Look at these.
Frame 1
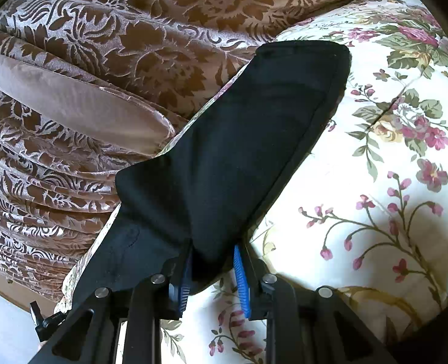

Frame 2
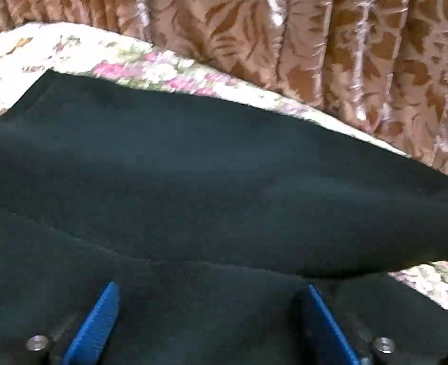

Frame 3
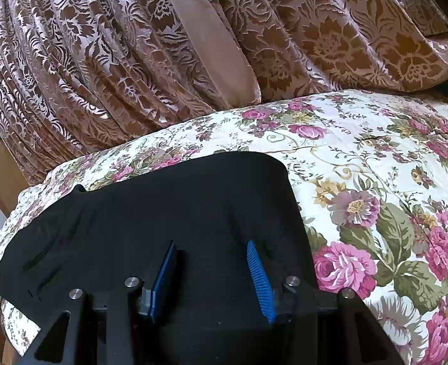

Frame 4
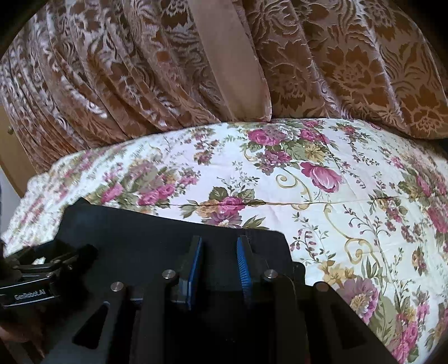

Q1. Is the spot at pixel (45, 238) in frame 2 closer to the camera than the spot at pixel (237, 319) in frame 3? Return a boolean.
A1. false

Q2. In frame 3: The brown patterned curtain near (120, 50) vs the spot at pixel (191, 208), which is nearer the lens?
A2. spot at pixel (191, 208)

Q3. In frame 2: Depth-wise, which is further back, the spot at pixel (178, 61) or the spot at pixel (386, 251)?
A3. spot at pixel (178, 61)

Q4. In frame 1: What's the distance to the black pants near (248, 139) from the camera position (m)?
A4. 0.141

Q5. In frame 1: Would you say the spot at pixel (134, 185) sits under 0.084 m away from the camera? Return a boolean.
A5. false

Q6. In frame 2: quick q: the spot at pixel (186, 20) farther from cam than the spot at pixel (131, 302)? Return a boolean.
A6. true

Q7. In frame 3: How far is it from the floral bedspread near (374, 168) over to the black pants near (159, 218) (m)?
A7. 0.251

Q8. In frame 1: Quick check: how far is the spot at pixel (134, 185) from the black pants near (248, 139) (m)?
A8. 0.120

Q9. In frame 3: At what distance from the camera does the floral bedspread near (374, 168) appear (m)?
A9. 0.188

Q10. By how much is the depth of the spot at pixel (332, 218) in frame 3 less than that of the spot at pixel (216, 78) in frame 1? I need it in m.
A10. 0.166

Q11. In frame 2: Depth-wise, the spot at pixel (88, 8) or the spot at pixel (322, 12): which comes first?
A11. spot at pixel (322, 12)

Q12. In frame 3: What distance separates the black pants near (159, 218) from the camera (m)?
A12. 0.168

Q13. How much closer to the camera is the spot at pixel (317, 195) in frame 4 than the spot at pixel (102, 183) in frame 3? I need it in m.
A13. 0.136

